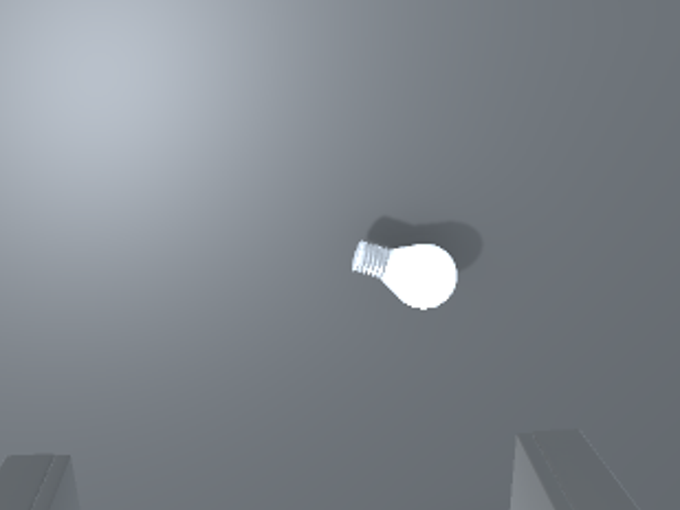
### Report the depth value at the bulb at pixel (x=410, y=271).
Looks like 11.8 in.

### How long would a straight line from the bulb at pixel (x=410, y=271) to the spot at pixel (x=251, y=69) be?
Straight line: 3.5 in.

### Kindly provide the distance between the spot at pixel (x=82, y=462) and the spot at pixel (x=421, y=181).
Best guess: 9.4 in.

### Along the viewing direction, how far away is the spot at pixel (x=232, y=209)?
The spot at pixel (x=232, y=209) sits about 12.4 in away.

